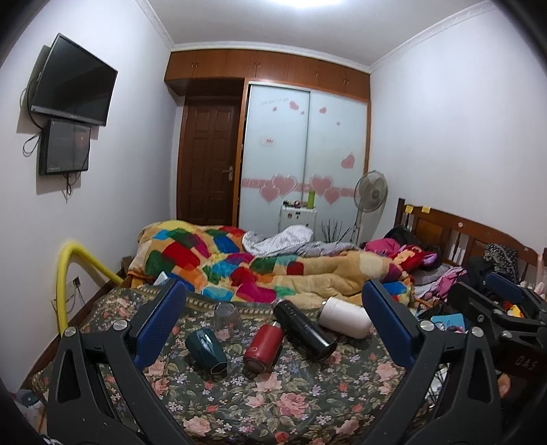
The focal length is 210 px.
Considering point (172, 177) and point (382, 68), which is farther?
point (172, 177)

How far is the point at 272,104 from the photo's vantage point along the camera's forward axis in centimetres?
212.5

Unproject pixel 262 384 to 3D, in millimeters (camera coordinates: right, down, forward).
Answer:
(-25, 327, 329)

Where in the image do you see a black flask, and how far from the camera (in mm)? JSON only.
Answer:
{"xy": [304, 330], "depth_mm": 431}

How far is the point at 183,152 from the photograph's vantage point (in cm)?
269.1

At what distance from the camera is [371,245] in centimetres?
156.9

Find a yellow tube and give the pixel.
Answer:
(61, 279)

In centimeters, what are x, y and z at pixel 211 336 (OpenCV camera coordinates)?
(-13.4, 24.6, 38.5)

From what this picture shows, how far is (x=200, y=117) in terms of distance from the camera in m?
2.61

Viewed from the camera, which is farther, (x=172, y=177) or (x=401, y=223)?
(x=172, y=177)

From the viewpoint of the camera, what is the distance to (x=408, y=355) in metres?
0.06

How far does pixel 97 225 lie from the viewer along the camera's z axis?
3.817 ft

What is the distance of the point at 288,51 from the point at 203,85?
1.12m

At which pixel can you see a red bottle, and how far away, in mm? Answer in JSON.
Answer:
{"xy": [262, 347], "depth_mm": 376}

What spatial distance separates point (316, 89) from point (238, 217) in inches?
69.94

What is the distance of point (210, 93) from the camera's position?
245.5 cm

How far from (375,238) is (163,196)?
2699 millimetres

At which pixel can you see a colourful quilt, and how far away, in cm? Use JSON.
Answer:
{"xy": [260, 270], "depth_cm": 97.7}

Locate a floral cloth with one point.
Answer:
(274, 404)

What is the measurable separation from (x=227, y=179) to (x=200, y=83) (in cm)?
137.6

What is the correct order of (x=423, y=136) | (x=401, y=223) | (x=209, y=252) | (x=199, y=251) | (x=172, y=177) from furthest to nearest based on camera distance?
(x=172, y=177) → (x=401, y=223) → (x=423, y=136) → (x=209, y=252) → (x=199, y=251)

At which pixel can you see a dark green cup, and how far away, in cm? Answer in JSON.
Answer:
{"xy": [206, 351], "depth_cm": 34.5}

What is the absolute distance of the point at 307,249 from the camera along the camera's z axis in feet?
3.52
